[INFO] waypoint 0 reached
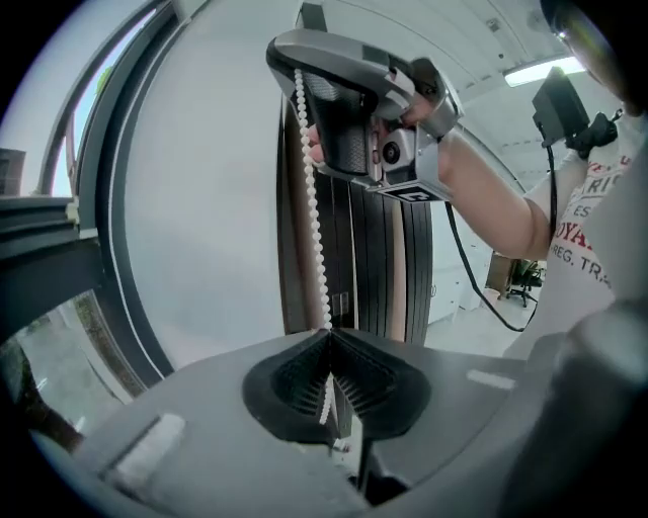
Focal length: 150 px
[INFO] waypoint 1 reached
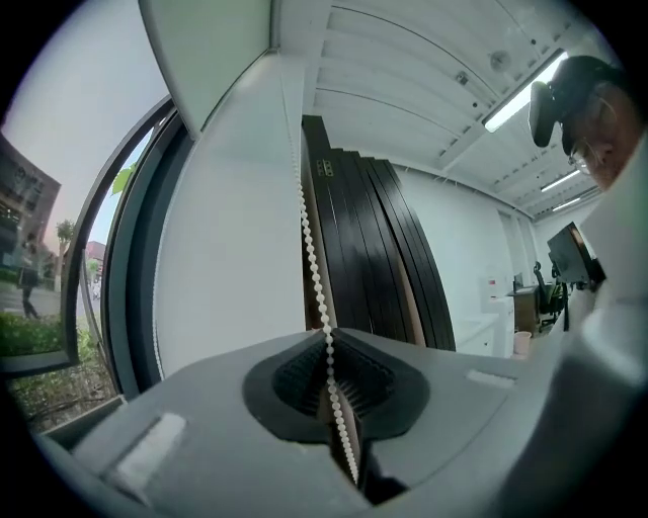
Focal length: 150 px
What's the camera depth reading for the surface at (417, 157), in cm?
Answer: 165.8 cm
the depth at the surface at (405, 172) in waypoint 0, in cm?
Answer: 10.9 cm
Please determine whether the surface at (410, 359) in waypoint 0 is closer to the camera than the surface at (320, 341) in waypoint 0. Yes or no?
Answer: yes
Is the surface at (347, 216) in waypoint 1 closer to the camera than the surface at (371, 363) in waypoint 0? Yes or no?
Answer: no
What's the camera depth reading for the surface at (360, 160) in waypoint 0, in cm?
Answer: 12.8 cm
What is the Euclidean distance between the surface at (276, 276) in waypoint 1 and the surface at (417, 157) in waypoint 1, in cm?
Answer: 237.9 cm
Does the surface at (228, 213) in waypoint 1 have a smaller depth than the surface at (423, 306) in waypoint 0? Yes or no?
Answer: yes
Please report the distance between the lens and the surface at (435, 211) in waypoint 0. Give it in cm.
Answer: 149.4 cm
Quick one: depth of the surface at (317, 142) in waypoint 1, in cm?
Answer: 33.6 cm
